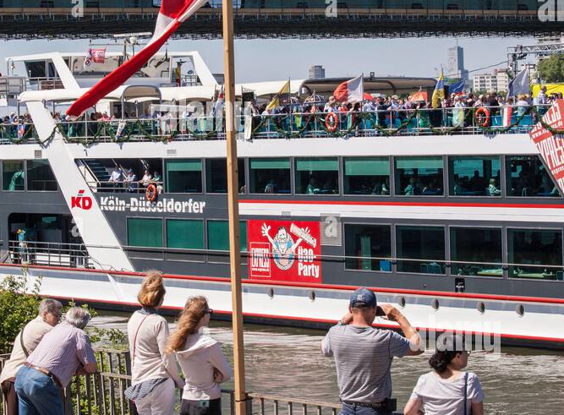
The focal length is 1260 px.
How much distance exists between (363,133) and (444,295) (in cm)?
380

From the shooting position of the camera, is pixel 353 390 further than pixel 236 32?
No

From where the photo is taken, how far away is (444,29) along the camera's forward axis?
6048 cm

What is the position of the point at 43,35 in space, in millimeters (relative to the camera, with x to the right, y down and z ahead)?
(-10473, -7540, 54550)

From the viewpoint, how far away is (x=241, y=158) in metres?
28.7

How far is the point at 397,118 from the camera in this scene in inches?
1030

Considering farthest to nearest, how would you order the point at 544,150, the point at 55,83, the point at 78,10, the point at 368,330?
the point at 78,10 > the point at 55,83 > the point at 544,150 > the point at 368,330

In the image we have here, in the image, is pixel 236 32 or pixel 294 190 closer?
pixel 294 190

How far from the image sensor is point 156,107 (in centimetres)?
3201

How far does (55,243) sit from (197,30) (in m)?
22.4

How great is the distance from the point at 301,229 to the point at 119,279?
17.4ft

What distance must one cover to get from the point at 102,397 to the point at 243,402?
1.77 m

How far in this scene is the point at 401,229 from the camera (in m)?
26.2

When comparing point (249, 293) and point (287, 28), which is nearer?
point (249, 293)

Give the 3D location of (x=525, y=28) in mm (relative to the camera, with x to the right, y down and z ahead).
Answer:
(11702, -8636, 61028)

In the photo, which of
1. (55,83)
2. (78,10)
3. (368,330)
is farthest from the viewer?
(78,10)

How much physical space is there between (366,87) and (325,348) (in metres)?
24.2

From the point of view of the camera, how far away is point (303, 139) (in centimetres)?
2726

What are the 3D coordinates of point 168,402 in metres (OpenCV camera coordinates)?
(-0.81, 1.39, 8.98)

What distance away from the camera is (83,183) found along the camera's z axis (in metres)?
31.0

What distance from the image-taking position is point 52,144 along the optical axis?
103 feet

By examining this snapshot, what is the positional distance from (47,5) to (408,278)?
2920cm

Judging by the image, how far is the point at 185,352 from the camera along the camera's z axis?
8.52 metres
